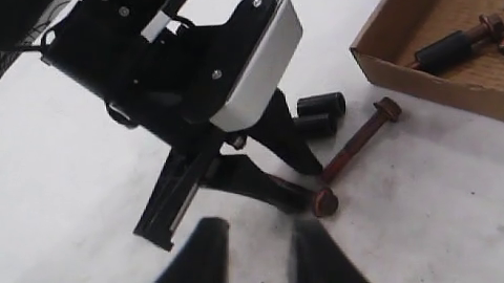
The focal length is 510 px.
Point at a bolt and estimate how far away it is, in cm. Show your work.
Position in the image: (387, 112)
Endpoints: (322, 172), (395, 103)
Size in the image = sqrt((395 - 322)**2 + (172 - 103)**2) = 100 px
Physical size ~ 7.0 cm
Distance from the camera = focal length * physical size / size in the image = 510 * 7.0 / 100 = 35.7 cm
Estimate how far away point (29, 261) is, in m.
0.47
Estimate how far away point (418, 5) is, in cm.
39.4
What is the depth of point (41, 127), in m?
0.61
